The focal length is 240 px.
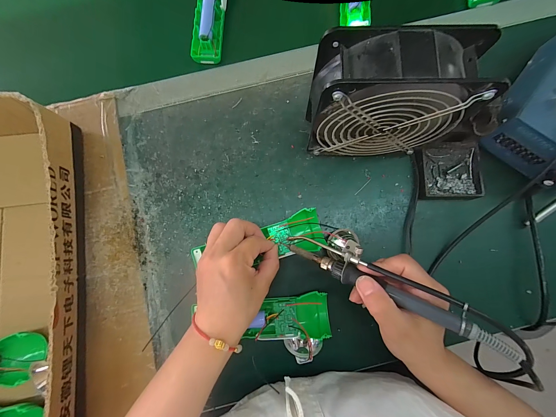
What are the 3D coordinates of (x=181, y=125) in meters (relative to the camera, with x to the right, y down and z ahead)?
(-0.133, -0.114, 0.335)

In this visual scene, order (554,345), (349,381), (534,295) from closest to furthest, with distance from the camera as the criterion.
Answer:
1. (349,381)
2. (534,295)
3. (554,345)

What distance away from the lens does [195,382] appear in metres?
0.206

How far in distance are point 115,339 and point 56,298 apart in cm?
8.9

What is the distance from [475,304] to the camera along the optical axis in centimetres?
37.4

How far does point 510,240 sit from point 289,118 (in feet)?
1.090

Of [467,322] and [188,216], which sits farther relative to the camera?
[188,216]

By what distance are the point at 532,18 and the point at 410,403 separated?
0.449m

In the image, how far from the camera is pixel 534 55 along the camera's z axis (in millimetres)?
298

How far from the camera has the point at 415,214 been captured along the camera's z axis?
311 mm

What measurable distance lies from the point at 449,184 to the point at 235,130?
28.6cm

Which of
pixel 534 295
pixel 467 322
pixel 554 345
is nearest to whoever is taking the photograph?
pixel 467 322

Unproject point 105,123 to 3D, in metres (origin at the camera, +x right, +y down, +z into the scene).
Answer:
(-0.233, -0.114, 0.328)

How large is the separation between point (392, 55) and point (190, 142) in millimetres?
255

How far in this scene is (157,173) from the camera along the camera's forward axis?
32.8cm

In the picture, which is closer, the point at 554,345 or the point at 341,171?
the point at 341,171

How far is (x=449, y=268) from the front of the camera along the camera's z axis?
41.3 cm

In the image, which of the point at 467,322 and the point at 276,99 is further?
the point at 276,99

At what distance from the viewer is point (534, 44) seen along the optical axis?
0.297m

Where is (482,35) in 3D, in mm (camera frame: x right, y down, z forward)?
(159, -134, 189)

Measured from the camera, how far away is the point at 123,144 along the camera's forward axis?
327 millimetres

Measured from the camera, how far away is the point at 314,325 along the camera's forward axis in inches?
11.66

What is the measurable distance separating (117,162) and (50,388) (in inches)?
9.68
